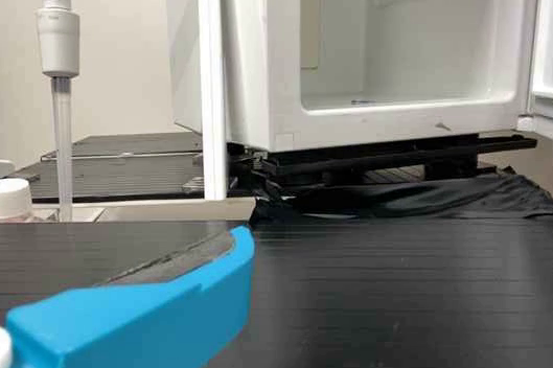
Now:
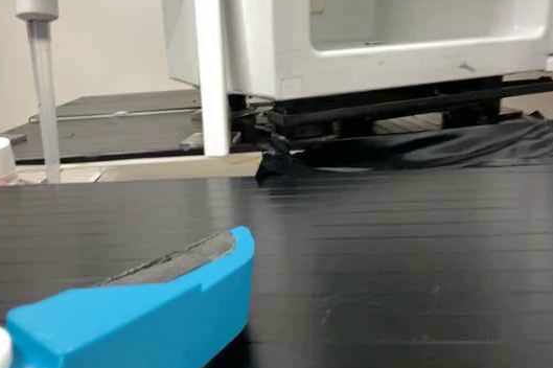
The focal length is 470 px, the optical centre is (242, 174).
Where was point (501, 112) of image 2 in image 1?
[477, 166]
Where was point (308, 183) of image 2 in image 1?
[296, 228]
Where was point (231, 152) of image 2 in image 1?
[228, 196]
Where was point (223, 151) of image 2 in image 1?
[221, 195]
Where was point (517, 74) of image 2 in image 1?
[492, 133]
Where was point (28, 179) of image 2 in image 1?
[42, 216]
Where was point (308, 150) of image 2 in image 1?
[299, 196]
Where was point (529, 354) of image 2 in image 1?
out of view
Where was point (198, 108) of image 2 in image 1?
[199, 151]
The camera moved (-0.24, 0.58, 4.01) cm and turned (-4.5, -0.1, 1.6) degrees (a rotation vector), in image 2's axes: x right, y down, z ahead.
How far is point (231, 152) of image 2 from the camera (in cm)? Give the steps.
Match in image 1: (228, 196)
Lens distortion: small
Corrected for the turn = (228, 196) rotated by (4.5, 0.1, -1.6) degrees = (229, 159)
Disparity in y = 159 - 152 = 7 px, too small to triangulate
Depth ≈ 42.4 cm
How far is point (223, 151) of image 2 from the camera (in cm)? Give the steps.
Match in image 1: (221, 195)
Lens distortion: small
Corrected for the turn = (221, 195) rotated by (4.5, 0.1, -1.6) degrees = (222, 159)
Disparity in y = 159 - 151 = 8 px, too small to triangulate
Depth ≈ 37.3 cm
